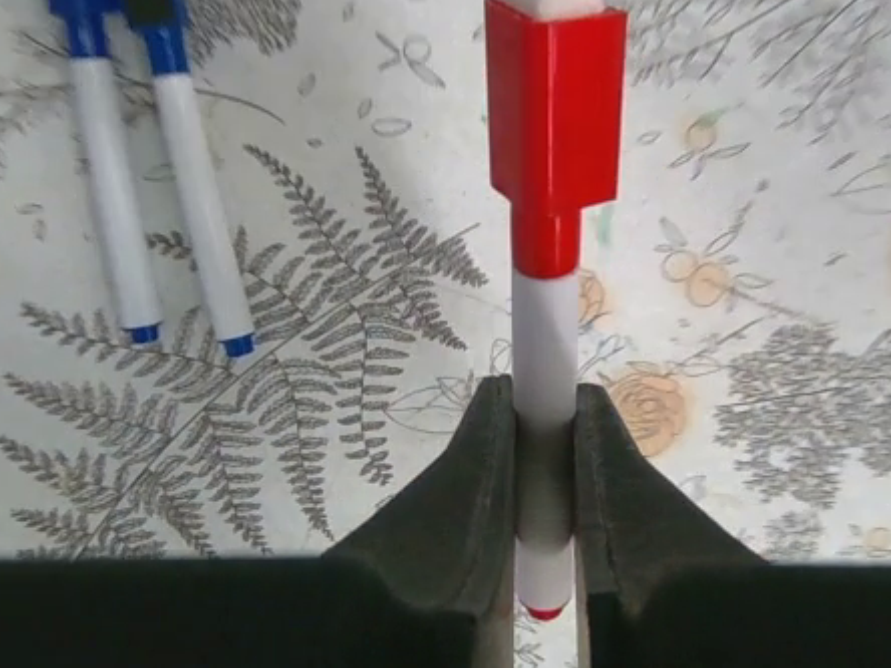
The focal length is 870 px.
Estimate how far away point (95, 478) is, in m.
0.23
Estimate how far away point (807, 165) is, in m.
0.24
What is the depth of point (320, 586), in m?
0.03
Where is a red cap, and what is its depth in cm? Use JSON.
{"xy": [552, 59], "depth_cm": 9.4}
